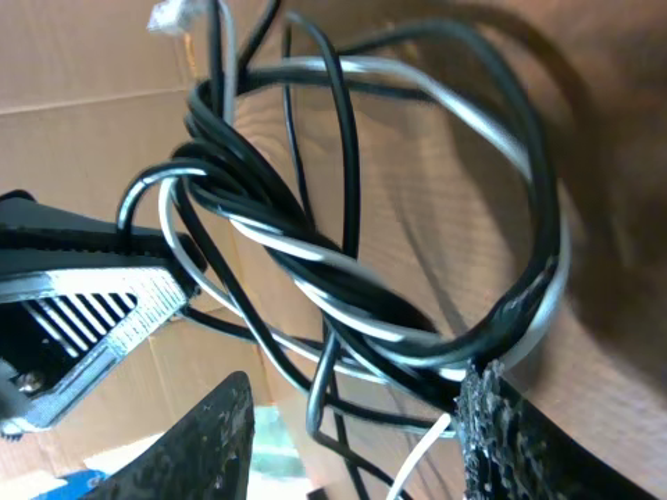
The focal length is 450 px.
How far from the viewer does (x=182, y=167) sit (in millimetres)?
117

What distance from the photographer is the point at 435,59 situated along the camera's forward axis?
4.83 inches

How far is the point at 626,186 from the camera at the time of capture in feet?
0.253

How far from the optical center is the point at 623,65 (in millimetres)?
72

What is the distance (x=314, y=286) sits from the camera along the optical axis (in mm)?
102

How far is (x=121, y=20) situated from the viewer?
68.9cm

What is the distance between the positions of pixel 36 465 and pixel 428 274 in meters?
0.863

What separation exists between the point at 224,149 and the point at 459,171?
0.206 feet

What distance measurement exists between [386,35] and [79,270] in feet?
0.373

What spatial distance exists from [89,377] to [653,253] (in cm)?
15.5

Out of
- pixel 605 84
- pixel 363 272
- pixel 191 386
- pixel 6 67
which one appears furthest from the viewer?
pixel 191 386

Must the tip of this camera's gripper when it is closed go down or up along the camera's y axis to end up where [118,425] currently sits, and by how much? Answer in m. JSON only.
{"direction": "down", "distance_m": 0.272}

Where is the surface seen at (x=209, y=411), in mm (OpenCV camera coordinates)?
(-21, 27, 75)

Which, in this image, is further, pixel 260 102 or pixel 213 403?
pixel 260 102

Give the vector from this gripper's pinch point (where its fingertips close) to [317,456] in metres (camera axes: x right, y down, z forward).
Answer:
(-0.020, 0.190, 0.396)

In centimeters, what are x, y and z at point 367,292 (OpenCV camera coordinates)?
(0.8, 1.0, 10.2)

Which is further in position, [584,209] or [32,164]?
[32,164]

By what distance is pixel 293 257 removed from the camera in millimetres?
106

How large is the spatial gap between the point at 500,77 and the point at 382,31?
6.2cm

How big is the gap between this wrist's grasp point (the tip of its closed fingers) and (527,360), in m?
0.052

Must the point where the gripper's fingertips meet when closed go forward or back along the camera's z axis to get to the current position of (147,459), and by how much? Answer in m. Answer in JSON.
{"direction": "back", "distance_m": 0.032}

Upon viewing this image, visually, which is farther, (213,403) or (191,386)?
(191,386)

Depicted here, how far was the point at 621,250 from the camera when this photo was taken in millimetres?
81

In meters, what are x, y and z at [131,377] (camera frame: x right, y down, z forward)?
(-0.351, 0.221, 0.791)

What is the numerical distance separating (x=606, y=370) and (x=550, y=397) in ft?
0.072

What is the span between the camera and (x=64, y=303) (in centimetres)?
13.2

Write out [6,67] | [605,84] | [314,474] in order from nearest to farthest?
[605,84], [314,474], [6,67]
